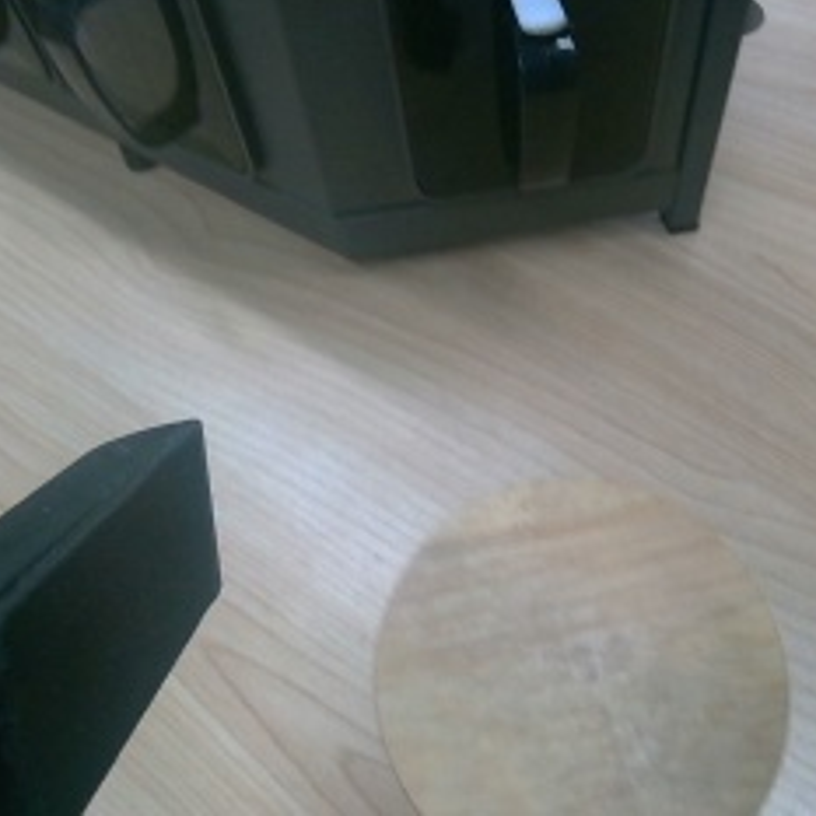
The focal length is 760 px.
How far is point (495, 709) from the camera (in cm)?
11.6
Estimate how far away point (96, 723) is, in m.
0.07
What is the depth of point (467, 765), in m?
0.11
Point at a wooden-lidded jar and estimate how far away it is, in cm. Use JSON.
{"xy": [579, 649], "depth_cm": 12.0}
